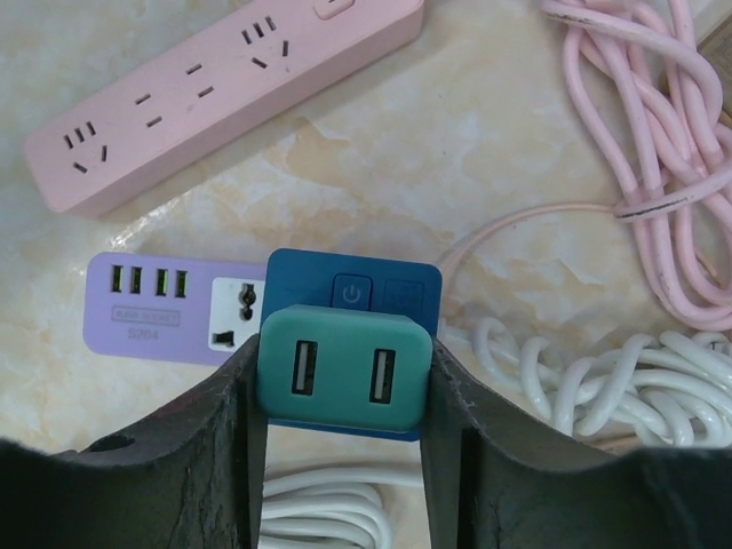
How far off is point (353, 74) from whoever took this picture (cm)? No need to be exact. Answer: That's 25 cm.
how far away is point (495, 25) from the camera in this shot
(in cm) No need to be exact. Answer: I'd estimate 25 cm.
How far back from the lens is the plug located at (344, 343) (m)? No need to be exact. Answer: 0.11 m from the camera.
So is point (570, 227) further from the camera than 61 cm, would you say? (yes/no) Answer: no
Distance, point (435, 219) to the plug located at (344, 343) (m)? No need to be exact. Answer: Around 0.15 m.
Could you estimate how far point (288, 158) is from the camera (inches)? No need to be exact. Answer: It's roughly 10 in from the lens.
